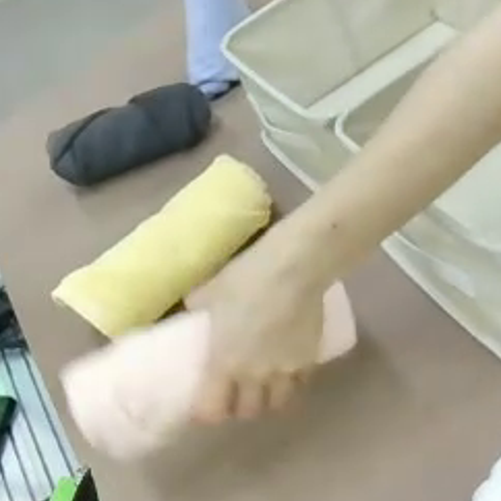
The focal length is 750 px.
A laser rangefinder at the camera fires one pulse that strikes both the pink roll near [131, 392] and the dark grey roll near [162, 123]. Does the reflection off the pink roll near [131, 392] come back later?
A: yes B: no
B
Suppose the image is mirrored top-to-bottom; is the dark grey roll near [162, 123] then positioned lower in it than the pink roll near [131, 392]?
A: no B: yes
B
